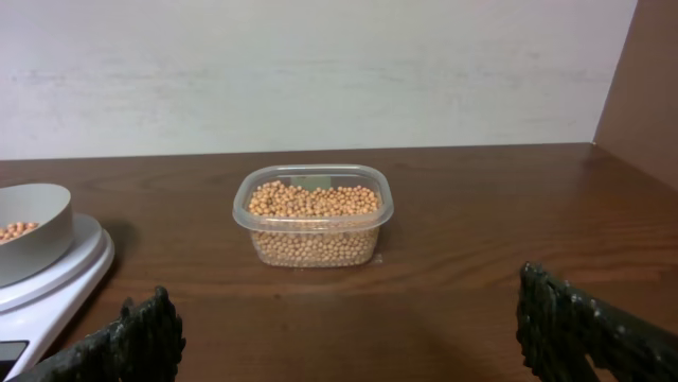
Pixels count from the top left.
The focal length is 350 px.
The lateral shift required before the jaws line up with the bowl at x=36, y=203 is 321 millimetres to the left.
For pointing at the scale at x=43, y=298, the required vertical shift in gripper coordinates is down.
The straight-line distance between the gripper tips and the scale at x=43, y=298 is 338 millimetres.
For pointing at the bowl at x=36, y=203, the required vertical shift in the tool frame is down.
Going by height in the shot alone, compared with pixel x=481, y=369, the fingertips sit higher.
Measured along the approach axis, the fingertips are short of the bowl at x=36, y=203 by 250 millimetres.
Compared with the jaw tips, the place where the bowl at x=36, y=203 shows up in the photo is higher.
